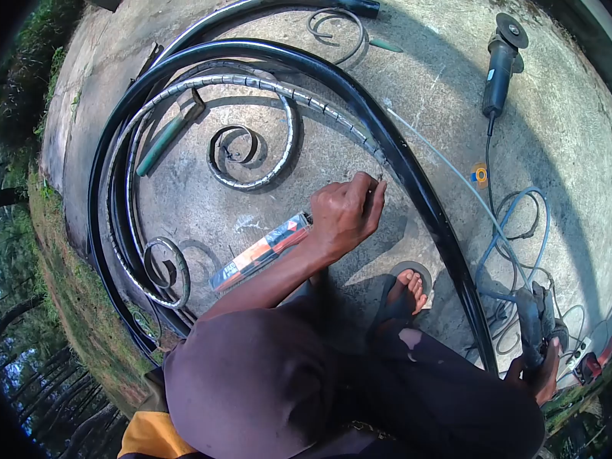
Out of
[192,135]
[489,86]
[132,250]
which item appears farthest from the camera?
[132,250]

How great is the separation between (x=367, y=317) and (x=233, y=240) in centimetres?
36.9

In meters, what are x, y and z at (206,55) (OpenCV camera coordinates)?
(-0.209, -0.348, 0.347)

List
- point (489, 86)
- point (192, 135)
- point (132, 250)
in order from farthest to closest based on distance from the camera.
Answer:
point (132, 250) > point (192, 135) > point (489, 86)

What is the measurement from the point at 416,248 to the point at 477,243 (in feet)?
0.532

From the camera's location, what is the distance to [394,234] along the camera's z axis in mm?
467

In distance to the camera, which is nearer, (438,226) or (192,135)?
(438,226)

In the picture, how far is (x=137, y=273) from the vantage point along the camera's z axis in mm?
580

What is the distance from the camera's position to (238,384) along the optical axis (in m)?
0.100

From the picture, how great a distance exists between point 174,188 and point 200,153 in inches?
4.59

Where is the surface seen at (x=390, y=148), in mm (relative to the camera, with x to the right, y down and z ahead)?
(131, -128, 337)

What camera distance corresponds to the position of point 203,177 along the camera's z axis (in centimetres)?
50.9

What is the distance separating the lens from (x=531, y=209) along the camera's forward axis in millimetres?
393

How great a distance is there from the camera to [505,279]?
44.9cm

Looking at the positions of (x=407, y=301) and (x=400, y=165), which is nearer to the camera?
(x=400, y=165)

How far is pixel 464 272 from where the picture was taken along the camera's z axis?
366 millimetres

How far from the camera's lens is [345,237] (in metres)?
0.291

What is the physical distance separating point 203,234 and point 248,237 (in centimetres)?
12.4

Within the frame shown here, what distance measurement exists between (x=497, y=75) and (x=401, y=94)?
0.242 meters

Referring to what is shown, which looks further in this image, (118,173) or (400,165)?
(118,173)

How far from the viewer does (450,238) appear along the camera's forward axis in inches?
13.73

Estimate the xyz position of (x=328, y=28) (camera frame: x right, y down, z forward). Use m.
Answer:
(0.041, -0.443, 0.375)

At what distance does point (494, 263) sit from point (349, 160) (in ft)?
1.461
